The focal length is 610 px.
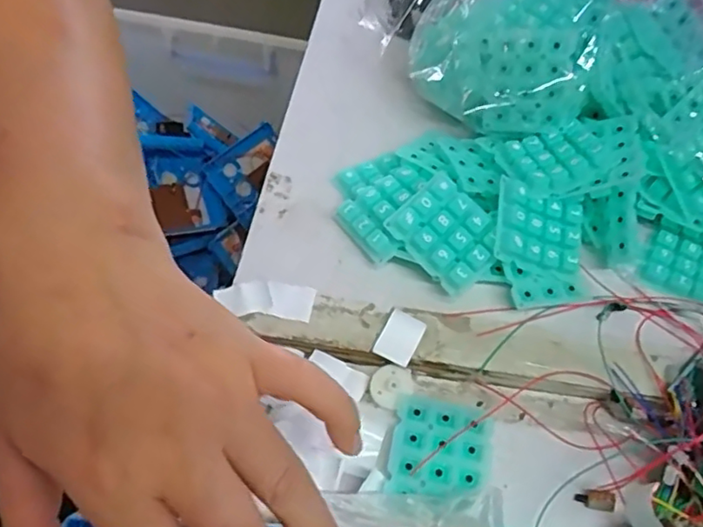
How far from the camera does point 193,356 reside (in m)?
0.22

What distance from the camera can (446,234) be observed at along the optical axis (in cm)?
33.6

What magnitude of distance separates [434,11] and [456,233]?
0.16m

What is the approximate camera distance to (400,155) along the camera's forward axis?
15.07 inches

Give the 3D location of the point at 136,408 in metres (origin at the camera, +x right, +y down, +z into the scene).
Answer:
(-0.070, 0.048, 0.206)

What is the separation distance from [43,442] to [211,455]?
0.05m

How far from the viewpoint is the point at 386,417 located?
31.6 centimetres

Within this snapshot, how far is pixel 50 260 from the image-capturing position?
220mm

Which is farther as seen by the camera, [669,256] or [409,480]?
[669,256]

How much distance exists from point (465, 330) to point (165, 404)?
0.584 ft

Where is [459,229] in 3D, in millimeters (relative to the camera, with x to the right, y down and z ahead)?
(61, -19, 338)

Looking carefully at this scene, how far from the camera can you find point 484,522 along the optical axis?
0.879 feet

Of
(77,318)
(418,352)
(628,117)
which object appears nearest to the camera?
(77,318)

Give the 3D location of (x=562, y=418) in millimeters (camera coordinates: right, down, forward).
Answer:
(114, 84, 322)

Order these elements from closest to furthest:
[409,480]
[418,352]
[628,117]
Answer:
[409,480], [418,352], [628,117]

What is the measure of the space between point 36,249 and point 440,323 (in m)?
0.20

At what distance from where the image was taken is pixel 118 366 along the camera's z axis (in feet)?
0.69

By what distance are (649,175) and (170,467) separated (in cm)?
31.9

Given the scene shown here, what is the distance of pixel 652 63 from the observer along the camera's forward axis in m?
0.40

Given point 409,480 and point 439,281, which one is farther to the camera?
point 439,281

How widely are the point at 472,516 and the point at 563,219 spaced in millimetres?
173

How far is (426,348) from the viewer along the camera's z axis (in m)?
0.33

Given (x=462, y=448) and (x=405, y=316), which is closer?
(x=462, y=448)
